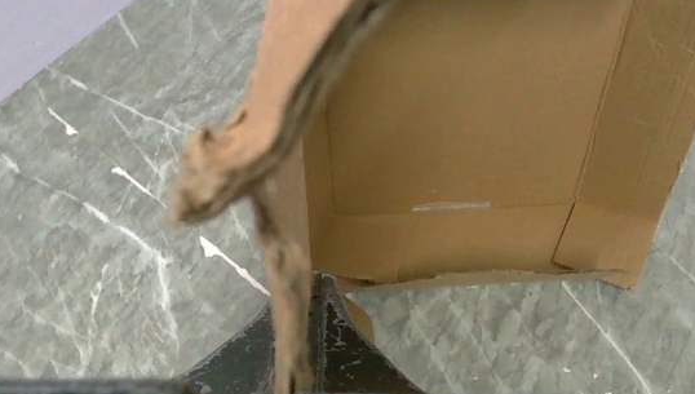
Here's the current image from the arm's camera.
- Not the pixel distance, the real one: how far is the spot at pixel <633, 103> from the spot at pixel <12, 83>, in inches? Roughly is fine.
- The distance is about 21 in.
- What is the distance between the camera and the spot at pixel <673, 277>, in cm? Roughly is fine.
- The depth is 39 cm.
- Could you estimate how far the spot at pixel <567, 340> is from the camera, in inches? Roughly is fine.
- Its depth is about 15 in.
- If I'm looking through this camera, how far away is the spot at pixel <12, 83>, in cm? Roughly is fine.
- The camera is 54 cm from the spot at pixel <12, 83>.
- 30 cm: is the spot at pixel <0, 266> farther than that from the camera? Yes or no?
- Yes.
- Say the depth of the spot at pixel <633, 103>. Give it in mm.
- That's 326 mm.
